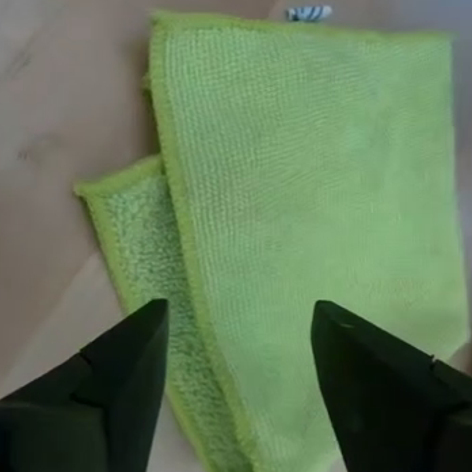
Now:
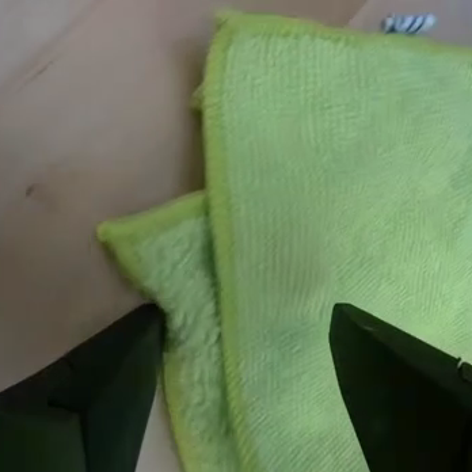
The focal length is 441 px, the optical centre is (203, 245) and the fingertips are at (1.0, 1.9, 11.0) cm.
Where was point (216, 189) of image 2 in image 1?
[169, 154]
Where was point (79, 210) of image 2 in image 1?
[60, 168]
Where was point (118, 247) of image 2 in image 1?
[91, 200]
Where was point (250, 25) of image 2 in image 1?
[180, 21]
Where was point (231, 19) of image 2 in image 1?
[163, 17]
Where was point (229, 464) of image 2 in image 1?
[206, 380]
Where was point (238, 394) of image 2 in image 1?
[205, 315]
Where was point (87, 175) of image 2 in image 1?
[63, 142]
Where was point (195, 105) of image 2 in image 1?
[145, 86]
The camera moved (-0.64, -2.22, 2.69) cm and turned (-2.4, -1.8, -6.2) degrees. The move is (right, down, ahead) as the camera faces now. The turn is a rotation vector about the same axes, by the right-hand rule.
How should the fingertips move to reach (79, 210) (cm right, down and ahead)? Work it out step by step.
Match in image 1: (60, 168)
Lens distortion: small
Corrected for the turn = (60, 168) rotated by (2.4, 1.8, 6.2) degrees = (84, 135)
Shift in y = 135 − 210 = -75 px
Pixels from centre = 135 − 245 = -110 px
Depth = (focal length × move down − pixels from centre × move ahead) ÷ shift = (441 × (-2.22) − (-110) × 2.69) ÷ (-75) = (-979.02 − (-295.9)) ÷ (-75) = -683.12 ÷ (-75) = 9.1 cm
Right of the camera = (x − centre x) × depth ÷ focal length = (79 − 203) × 9.1 ÷ 441 = -2.6 cm
Down from the camera = (y − centre y) × depth ÷ focal length = (210 − 245) × 9.1 ÷ 441 = -0.7 cm
Offset = (right, down, depth) − fingertips = (-2.6, -0.7, 9.1) − (1.0, 1.9, 11.0) = (-3.6, -2.6, -1.9) cm
Between the fingers? no
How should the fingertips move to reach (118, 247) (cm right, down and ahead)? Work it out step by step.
Match in image 1: (91, 200)
Lens distortion: small
Corrected for the turn = (91, 200) rotated by (2.4, 1.8, 6.2) degrees = (112, 171)
Shift in y = 171 − 247 = -76 px
Pixels from centre = 171 − 245 = -74 px
Depth = (focal length × move down − pixels from centre × move ahead) ÷ shift = (441 × (-2.22) − (-74) × 2.69) ÷ (-76) = (-979.02 − (-199.06)) ÷ (-76) = -779.96 ÷ (-76) = 10.3 cm
Right of the camera = (x − centre x) × depth ÷ focal length = (118 − 203) × 10.3 ÷ 441 = -2.0 cm
Down from the camera = (y − centre y) × depth ÷ focal length = (247 − 245) × 10.3 ÷ 441 = 0.0 cm
Offset = (right, down, depth) − fingertips = (-2.0, 0.0, 10.3) − (1.0, 1.9, 11.0) = (-3.0, -1.9, -0.7) cm
Between the fingers? no
